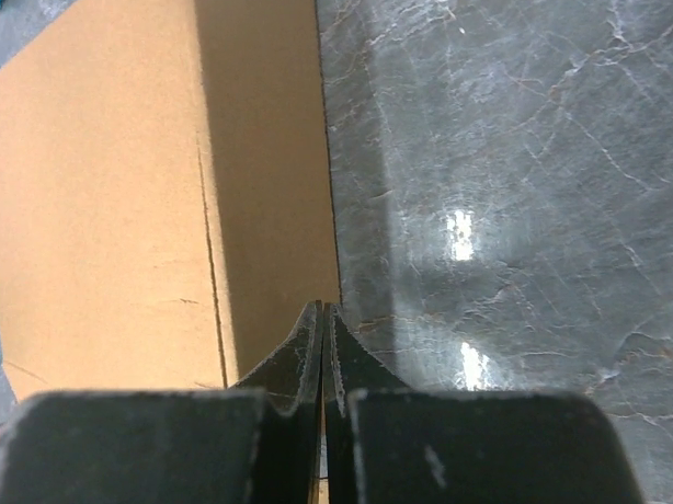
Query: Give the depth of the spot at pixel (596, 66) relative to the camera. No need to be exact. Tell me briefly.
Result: The spot at pixel (596, 66) is at a depth of 12 cm.
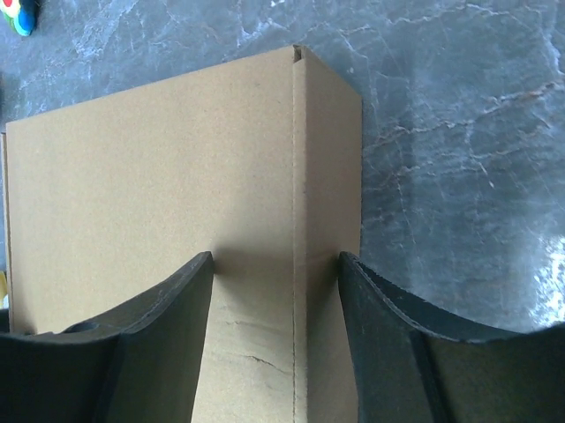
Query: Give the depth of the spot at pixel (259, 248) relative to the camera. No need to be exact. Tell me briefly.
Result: The spot at pixel (259, 248) is at a depth of 13 cm.
